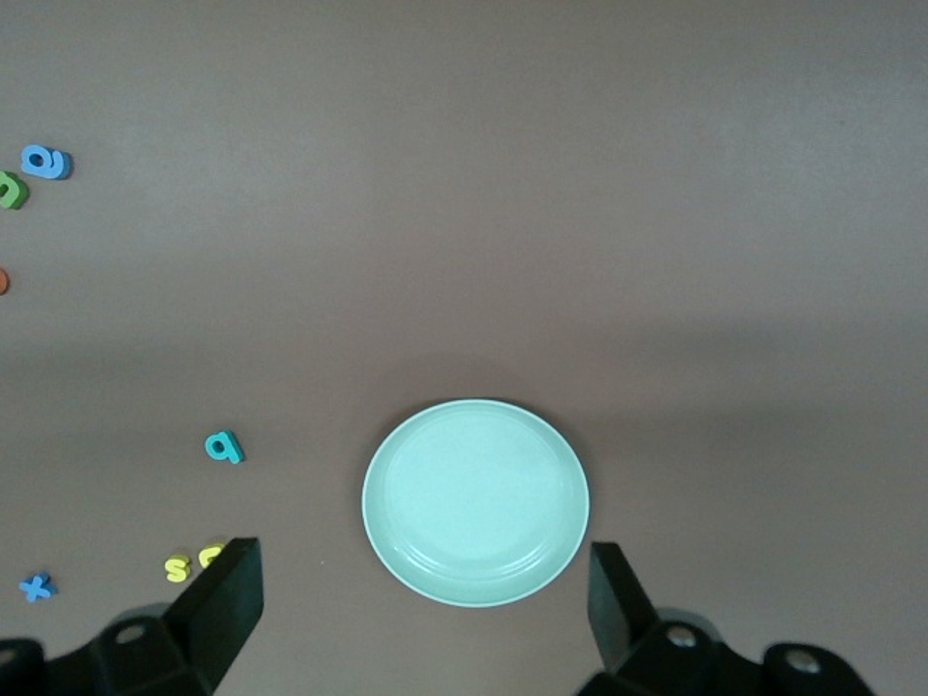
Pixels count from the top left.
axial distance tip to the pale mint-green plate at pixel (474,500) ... 13.1 inches
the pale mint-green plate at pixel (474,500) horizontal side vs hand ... Right
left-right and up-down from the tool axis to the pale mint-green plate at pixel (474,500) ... Right: 0.8 inches, then down: 4.6 inches
